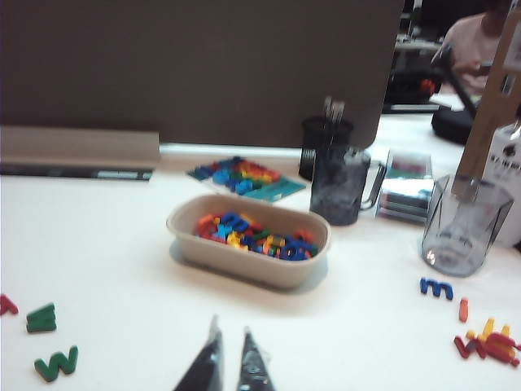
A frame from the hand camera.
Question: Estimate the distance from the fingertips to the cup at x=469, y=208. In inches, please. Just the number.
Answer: 15.0

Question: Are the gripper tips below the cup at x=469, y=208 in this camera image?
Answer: yes

